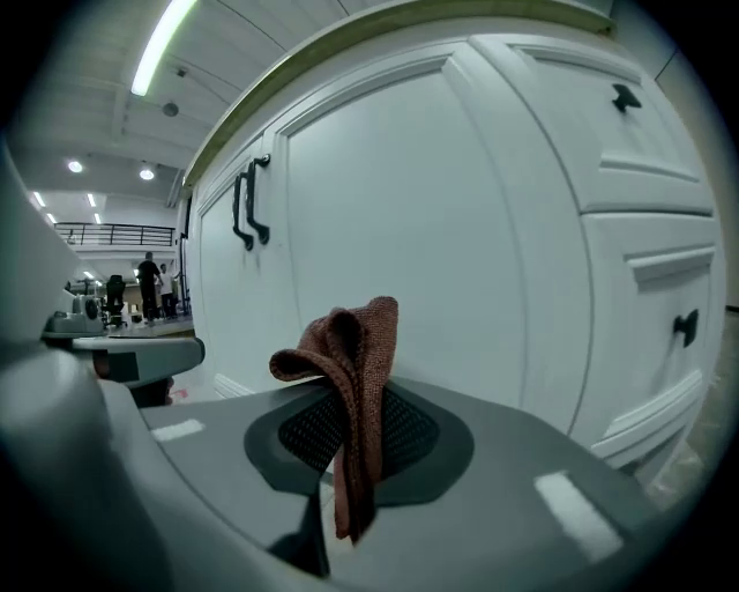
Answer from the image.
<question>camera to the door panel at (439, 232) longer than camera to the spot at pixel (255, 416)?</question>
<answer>yes</answer>
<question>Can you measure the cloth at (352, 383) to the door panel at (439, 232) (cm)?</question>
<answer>My estimate is 10.6 cm.</answer>
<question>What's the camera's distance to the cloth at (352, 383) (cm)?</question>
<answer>Around 8.5 cm.</answer>
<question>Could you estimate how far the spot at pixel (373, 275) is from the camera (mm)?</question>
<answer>Around 130 mm.</answer>
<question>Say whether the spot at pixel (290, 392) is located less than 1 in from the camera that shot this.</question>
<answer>no</answer>
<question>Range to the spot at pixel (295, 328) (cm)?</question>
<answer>Its depth is about 16.5 cm.</answer>
